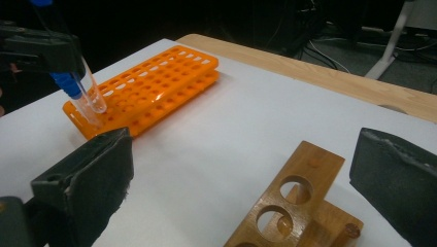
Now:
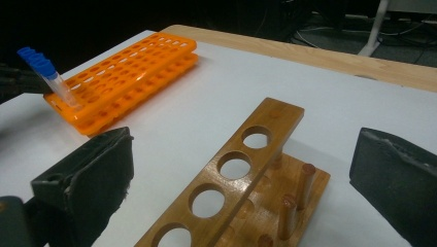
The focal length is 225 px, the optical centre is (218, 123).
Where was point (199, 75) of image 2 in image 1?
[219, 93]
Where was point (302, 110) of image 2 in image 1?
[343, 160]
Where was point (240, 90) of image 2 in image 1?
[263, 113]
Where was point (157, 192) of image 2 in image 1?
[177, 224]
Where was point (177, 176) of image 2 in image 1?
[199, 207]
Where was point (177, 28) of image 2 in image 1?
[194, 37]
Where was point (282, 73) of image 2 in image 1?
[306, 98]
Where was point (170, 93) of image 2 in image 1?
[190, 111]
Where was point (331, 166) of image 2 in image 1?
[363, 212]
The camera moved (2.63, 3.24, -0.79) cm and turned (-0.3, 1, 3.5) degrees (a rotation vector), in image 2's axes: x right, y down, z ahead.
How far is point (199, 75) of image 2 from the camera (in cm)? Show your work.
Match in image 1: (219, 93)
Lens distortion: small
Corrected for the turn = (219, 93) rotated by (0.3, -1, -3.5) degrees = (213, 92)
Parallax in y = 92 - 75 = 17 px
Pixels from centre = 92 - 123 = -31 px
Depth = (focal length · move down - pixels from centre · move ahead) / parallax = (225 · 3.24 - (-31) · (-0.79)) / 17 = (729 - 24.49) / 17 = 704.51 / 17 = 41.4 cm
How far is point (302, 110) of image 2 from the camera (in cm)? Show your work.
Match in image 1: (343, 160)
Lens distortion: small
Corrected for the turn = (343, 160) rotated by (0.3, -1, -3.5) degrees = (340, 151)
Parallax in y = 151 - 110 = 41 px
Pixels from centre = 151 - 123 = 28 px
Depth = (focal length · move down - pixels from centre · move ahead) / parallax = (225 · 3.24 - 28 · (-0.79)) / 41 = (729 - (-22.12)) / 41 = 751.12 / 41 = 18.3 cm
